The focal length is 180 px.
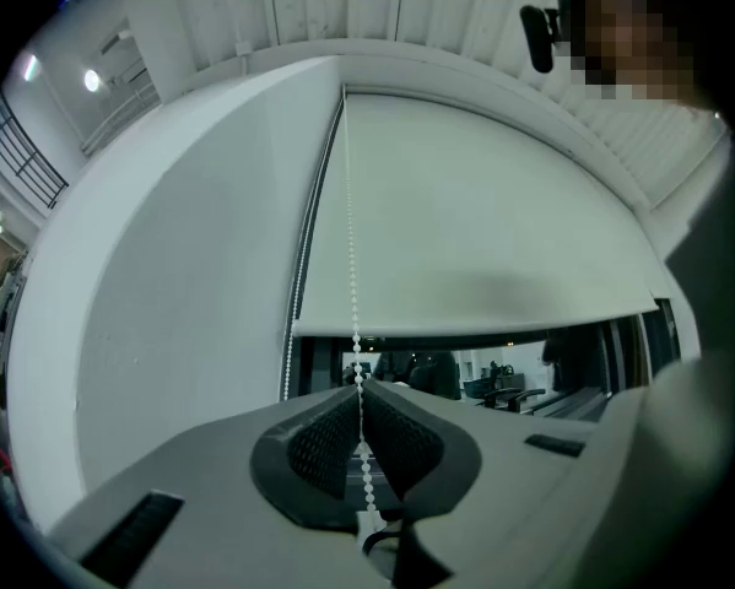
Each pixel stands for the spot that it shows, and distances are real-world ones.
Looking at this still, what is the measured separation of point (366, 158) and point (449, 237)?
26.9 cm

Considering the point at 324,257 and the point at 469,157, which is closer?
the point at 324,257

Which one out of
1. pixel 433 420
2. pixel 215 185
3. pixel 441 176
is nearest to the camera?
pixel 433 420

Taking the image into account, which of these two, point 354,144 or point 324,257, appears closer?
point 324,257

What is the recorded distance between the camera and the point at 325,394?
0.09 meters

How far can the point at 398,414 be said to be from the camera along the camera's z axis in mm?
73

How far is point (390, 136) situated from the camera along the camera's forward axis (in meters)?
0.43

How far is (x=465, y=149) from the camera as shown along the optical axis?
1.461ft

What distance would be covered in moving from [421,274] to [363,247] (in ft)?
0.32

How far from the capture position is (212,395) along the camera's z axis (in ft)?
0.40

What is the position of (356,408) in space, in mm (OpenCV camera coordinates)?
(-6, 65, 95)

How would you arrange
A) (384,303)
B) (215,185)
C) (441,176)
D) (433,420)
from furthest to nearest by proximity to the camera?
(441,176) → (384,303) → (215,185) → (433,420)

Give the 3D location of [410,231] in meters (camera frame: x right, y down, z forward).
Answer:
(0.073, -0.107, 0.301)

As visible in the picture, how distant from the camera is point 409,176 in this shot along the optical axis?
0.36 m

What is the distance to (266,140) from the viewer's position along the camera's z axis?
0.17 metres

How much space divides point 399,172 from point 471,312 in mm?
321

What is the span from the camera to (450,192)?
34.9 cm

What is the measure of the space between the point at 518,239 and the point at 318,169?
1.504 ft

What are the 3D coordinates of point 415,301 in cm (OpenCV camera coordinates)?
(6.7, 0.9, 25.7)

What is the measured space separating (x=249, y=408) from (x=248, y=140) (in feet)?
0.98

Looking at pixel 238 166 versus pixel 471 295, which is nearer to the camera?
pixel 238 166

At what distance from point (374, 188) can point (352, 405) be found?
36.3 centimetres

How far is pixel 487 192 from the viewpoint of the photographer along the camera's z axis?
366mm
